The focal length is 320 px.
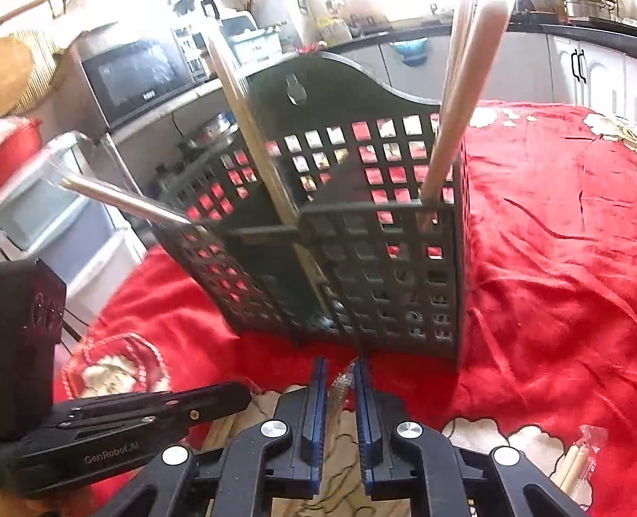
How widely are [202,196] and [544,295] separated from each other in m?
0.24

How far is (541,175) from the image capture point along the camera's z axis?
0.824ft

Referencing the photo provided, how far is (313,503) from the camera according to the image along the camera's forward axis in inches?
4.84

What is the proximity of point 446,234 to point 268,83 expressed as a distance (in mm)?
136

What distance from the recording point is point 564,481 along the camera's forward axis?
84 millimetres

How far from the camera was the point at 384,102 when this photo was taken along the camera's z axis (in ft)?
0.49

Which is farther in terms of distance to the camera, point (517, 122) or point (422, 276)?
point (517, 122)

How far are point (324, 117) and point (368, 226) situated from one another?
0.284 feet

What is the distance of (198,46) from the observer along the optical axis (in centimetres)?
97.5

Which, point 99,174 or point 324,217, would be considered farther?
point 99,174

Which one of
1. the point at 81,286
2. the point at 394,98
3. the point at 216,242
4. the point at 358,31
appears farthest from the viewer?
the point at 358,31

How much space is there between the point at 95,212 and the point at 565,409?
1015 millimetres

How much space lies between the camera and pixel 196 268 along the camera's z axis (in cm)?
20.0

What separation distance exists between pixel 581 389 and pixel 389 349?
117mm

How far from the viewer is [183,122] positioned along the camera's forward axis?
1.34 m

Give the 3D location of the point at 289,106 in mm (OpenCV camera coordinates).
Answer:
(-18, -90, 173)

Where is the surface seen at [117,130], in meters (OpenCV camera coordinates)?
(-0.591, -0.387, 0.742)

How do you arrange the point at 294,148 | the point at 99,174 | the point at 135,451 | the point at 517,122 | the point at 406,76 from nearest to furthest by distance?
the point at 135,451
the point at 294,148
the point at 517,122
the point at 99,174
the point at 406,76

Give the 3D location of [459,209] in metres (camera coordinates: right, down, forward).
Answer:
(0.046, -0.017, 0.097)

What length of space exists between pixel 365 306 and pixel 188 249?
0.366 ft

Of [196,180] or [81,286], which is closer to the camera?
[196,180]

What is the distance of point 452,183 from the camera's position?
0.309 feet

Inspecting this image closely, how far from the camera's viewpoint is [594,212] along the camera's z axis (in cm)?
18.7
